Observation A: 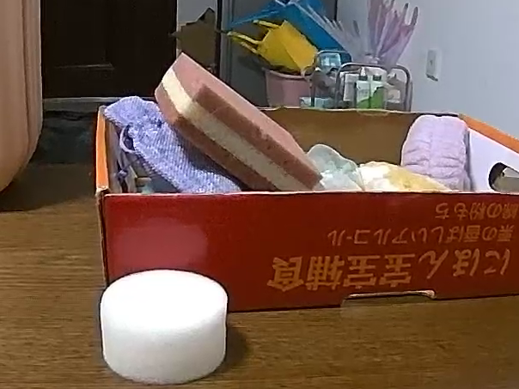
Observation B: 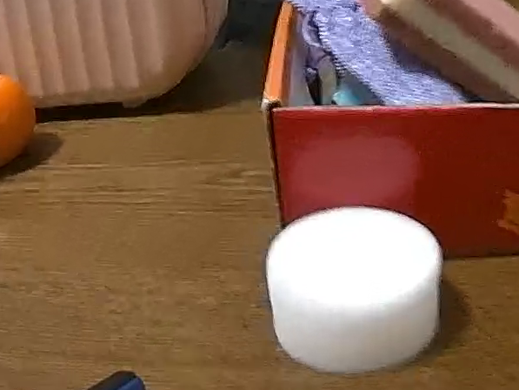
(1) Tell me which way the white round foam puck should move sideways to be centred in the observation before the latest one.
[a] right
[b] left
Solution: [a]
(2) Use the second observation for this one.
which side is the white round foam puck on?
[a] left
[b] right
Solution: [b]
